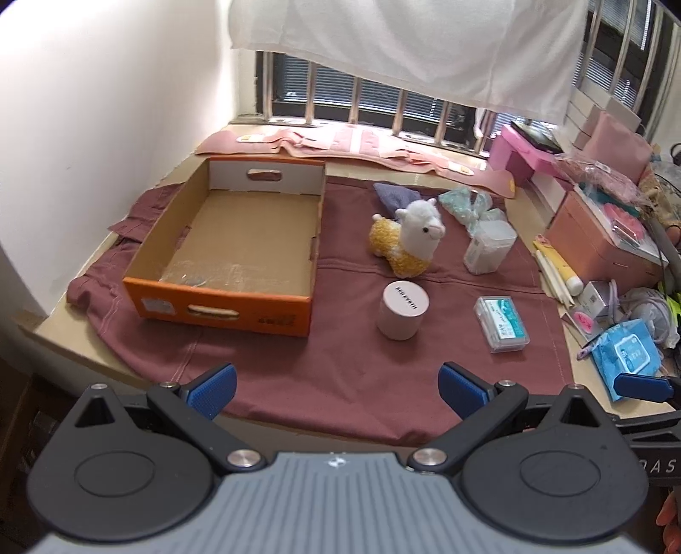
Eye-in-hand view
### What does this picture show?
Two black robot arms with blue-tipped ends sit in front of a maroon cloth holding an open cardboard box, a plush toy, a white cylinder and small plastic containers, with a barred window behind.

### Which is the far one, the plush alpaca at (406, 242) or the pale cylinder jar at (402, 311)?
Probably the plush alpaca.

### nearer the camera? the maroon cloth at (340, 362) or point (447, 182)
That would be the maroon cloth at (340, 362).

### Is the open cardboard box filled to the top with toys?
No, it isn't.

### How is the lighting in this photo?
Bright, with daylight from the window.

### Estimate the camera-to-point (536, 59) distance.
About 54.8 cm.

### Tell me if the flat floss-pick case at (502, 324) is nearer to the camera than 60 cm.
yes

